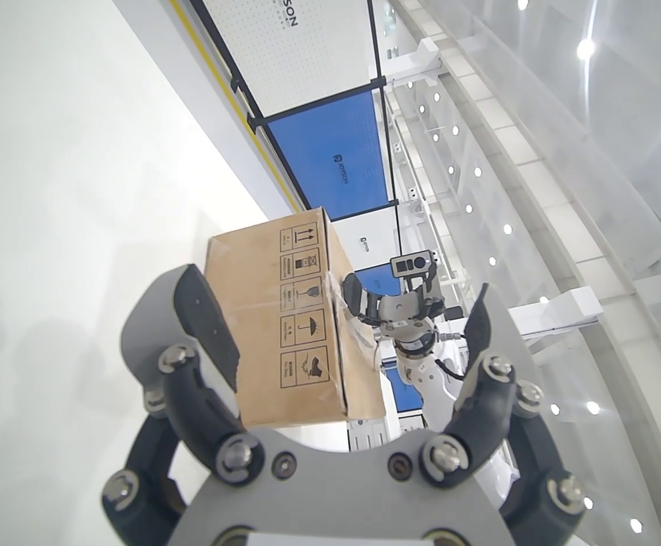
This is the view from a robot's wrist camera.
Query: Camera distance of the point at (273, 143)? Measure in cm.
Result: The camera is 253.4 cm from the point at (273, 143).
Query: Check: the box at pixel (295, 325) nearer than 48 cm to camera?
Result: Yep
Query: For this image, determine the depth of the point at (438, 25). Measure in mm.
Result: Close to 6611 mm.
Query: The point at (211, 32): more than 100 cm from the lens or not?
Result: Yep
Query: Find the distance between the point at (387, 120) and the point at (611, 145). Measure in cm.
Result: About 448.3 cm, straight-line.
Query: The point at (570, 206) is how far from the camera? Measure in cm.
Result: Around 504.2 cm.
